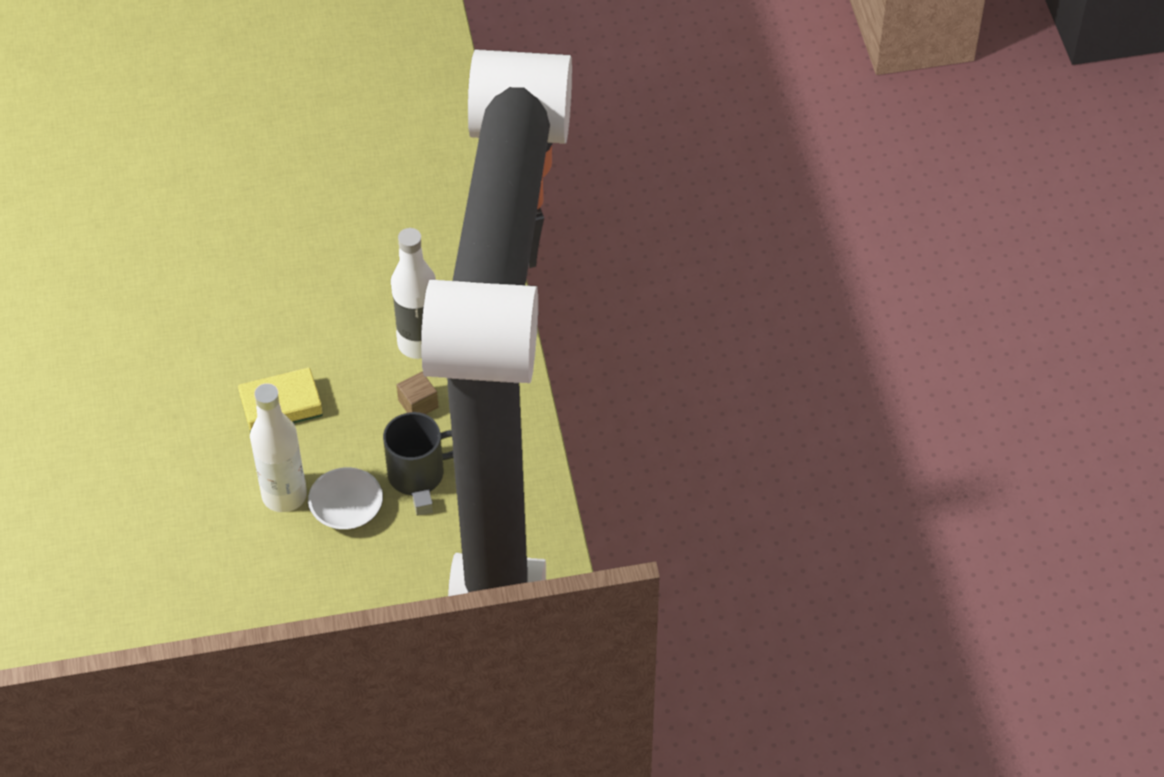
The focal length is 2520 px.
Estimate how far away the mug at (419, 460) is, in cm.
331.7
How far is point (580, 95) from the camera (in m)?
4.677
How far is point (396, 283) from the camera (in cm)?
339.3
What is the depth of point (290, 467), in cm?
328.3
